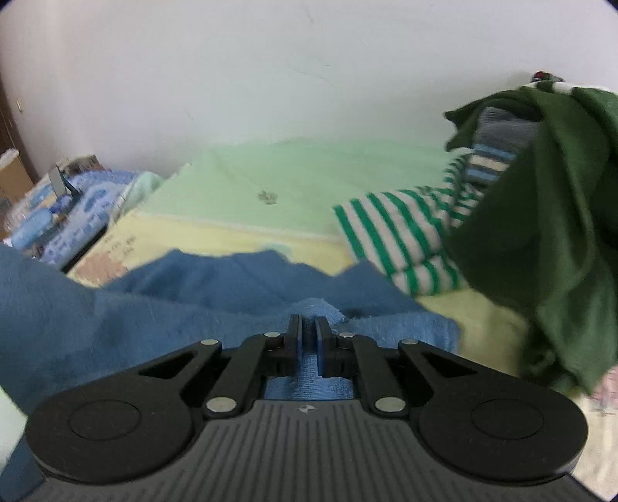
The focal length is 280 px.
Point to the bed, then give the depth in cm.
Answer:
(294, 182), 39.2 cm

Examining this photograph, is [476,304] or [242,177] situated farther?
[242,177]

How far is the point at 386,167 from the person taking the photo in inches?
14.93

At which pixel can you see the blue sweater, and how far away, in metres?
(240, 286), 0.256 metres

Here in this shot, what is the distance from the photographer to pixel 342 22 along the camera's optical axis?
31.6 centimetres

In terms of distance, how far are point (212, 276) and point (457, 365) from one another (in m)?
0.24

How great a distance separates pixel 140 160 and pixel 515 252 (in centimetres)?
88.5

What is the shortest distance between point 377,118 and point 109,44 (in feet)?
2.25

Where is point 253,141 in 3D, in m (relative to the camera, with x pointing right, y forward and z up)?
(-0.107, 0.532, 0.213)

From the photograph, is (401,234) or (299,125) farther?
(299,125)

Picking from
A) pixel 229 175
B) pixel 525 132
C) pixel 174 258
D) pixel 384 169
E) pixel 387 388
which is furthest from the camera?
pixel 229 175

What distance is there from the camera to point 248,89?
0.46 metres

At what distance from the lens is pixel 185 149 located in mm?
616

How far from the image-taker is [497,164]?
8.40 inches

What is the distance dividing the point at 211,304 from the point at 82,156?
1.05 m

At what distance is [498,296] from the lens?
0.19m

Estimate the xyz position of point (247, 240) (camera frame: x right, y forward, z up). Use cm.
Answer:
(-6.8, 31.9, 1.0)

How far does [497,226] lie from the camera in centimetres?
18.9

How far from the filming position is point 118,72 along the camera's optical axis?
0.51 meters
